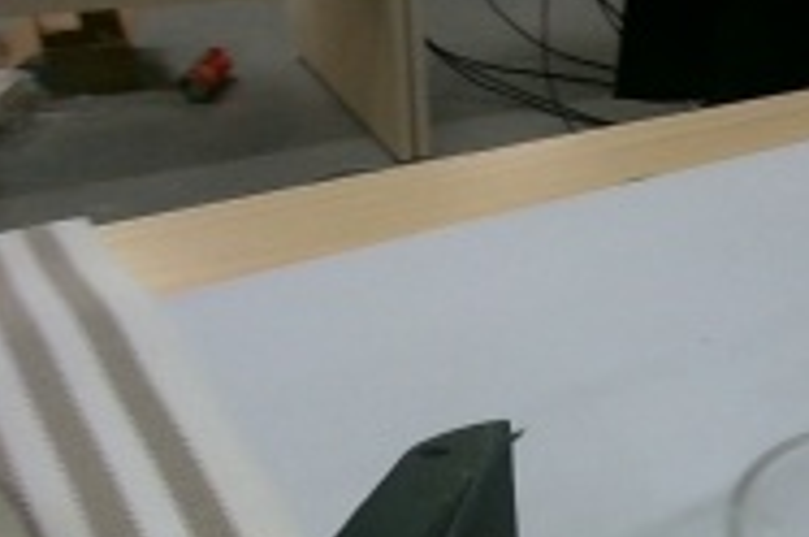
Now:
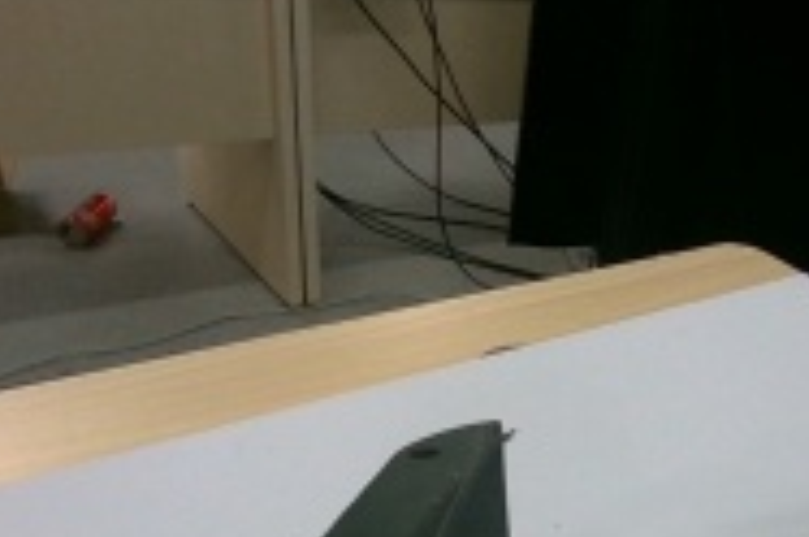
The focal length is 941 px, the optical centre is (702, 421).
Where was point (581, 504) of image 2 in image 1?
[728, 322]
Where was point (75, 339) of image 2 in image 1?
[204, 191]
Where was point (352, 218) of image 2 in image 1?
[460, 74]
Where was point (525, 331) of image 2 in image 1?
[660, 163]
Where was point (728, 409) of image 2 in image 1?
out of view
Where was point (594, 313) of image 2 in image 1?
[727, 147]
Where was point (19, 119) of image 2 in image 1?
out of view
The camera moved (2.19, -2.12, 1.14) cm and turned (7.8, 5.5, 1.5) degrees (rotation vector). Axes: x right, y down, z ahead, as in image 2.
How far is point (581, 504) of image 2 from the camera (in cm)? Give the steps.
In image 1: (728, 322)
Lens distortion: small
Corrected for the turn = (728, 322) rotated by (-7.8, -5.5, -1.5) degrees = (637, 451)
Disparity in x = 637 - 581 = 56 px
Pixels from centre = 637 - 702 = -65 px
Depth = (focal length × move right - pixels from centre × move ahead) / disparity = (941 × 2.19 - (-65) × 1.14) / 56 = (2060.79 - (-74.1)) / 56 = 2134.89 / 56 = 38.1 cm
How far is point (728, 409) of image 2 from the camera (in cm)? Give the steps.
In image 1: out of view, so can't triangulate
Depth ≈ 46.1 cm
